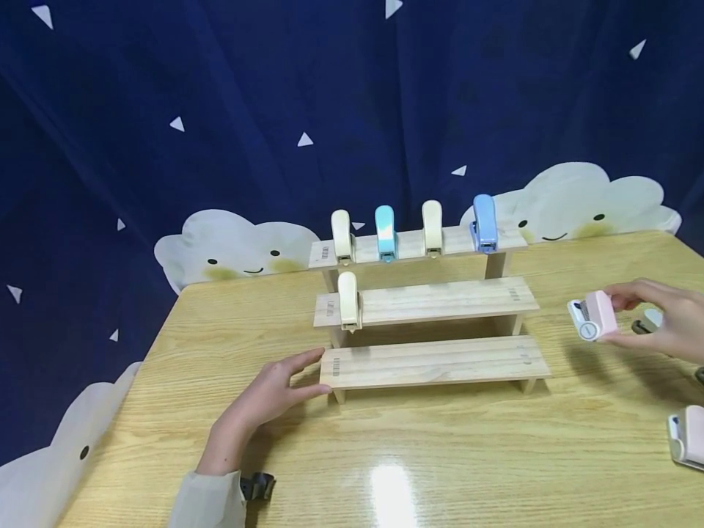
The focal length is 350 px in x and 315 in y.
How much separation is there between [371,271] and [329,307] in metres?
0.25

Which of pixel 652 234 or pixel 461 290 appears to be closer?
pixel 461 290

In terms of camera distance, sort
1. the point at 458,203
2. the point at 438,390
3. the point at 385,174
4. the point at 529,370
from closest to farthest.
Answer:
the point at 529,370, the point at 438,390, the point at 385,174, the point at 458,203

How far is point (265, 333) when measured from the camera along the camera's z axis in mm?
630

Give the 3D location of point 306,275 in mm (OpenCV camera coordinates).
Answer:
(-96, 27, 743)

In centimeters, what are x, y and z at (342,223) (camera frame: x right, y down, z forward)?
(-1.3, -6.1, 47.8)

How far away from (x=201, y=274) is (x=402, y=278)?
1.391 feet

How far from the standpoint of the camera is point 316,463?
1.429 feet

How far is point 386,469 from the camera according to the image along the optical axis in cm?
41.9

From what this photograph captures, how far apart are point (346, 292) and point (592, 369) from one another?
1.167ft

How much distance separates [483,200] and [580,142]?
0.749ft

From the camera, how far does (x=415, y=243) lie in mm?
491

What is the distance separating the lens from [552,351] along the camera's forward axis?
511 millimetres

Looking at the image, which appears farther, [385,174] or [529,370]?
[385,174]

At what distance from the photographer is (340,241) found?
1.536 feet

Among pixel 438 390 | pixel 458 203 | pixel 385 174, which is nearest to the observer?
pixel 438 390

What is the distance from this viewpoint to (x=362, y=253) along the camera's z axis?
0.50 meters

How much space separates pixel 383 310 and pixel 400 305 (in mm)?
24

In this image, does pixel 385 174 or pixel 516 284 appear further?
pixel 385 174

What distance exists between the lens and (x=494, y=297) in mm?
469

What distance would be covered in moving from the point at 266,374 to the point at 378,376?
0.15m

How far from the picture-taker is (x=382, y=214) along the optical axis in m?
0.48

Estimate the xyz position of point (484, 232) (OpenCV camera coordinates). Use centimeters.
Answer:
(16.6, -4.4, 44.3)
